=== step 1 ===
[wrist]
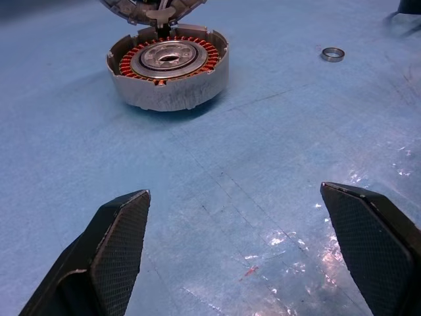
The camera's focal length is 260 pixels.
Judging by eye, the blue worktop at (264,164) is 170 mm from the camera.
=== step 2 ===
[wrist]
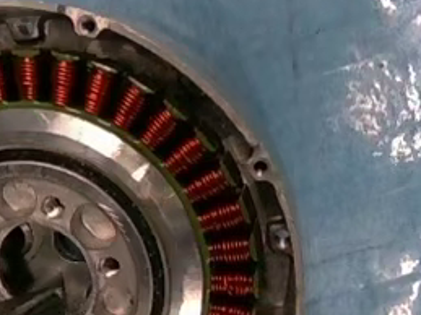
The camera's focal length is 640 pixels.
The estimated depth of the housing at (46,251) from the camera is 117 mm.
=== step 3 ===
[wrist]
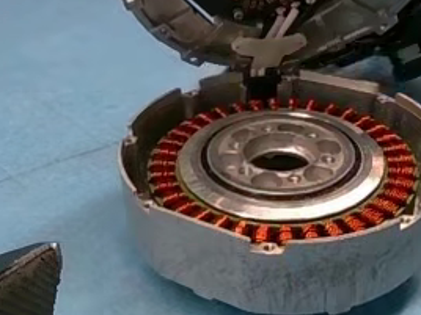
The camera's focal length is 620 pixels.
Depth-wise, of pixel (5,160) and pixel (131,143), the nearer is pixel (131,143).
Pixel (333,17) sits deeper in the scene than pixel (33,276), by 107 mm.
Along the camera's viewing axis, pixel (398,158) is 178 mm out.
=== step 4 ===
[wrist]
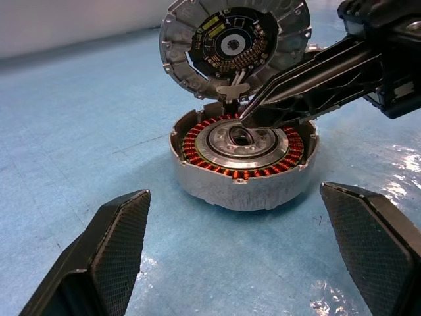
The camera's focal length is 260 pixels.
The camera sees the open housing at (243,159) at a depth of 154 mm.
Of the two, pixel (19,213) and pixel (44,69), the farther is pixel (44,69).
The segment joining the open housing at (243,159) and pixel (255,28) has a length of 82 mm.
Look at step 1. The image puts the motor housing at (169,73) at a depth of 185 mm.
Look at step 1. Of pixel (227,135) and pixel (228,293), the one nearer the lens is pixel (228,293).
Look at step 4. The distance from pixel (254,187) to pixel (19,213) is 145 mm.
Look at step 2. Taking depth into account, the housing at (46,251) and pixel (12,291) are 10 mm apart.
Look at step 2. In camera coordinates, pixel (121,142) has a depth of 109 mm.
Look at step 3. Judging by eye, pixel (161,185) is 175 mm from the camera.
